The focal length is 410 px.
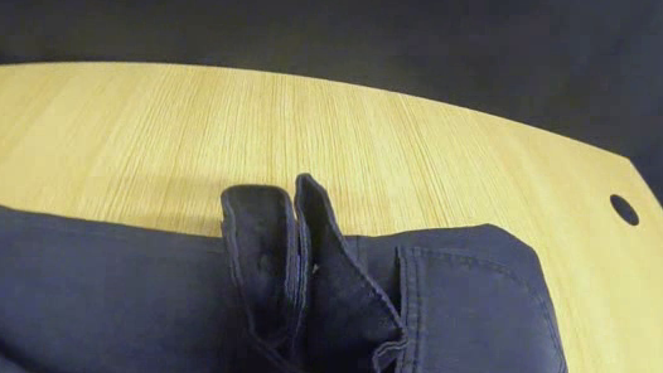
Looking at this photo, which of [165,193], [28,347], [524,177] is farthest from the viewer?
[524,177]

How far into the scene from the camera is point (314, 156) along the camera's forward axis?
0.353 m

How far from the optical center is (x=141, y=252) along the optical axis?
0.681 ft

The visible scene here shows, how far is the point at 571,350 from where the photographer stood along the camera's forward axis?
0.796 feet

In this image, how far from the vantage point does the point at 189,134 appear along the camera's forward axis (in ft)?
1.135

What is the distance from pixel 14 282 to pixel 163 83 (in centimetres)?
30.1

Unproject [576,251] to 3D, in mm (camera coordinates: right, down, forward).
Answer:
(235, 59, 328)

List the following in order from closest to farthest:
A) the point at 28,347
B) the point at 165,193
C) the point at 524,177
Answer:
the point at 28,347 < the point at 165,193 < the point at 524,177

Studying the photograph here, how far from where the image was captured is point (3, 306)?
0.156 metres

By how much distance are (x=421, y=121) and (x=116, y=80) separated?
34.4 cm

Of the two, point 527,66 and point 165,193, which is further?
point 527,66

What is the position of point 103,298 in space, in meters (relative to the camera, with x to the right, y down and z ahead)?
(-0.118, 0.064, 0.179)

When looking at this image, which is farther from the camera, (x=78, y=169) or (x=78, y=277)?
(x=78, y=169)

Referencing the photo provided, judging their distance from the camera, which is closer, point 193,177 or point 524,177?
point 193,177

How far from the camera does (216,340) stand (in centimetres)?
17.8

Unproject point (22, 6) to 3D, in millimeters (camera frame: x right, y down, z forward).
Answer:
(-318, -242, 302)

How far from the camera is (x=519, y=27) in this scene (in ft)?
1.202

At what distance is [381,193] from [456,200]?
0.073 metres

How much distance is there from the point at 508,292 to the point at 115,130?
0.348m

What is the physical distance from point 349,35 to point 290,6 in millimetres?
70

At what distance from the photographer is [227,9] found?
35.9 cm

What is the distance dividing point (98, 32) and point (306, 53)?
0.749 ft

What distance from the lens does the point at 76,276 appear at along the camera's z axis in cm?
18.4
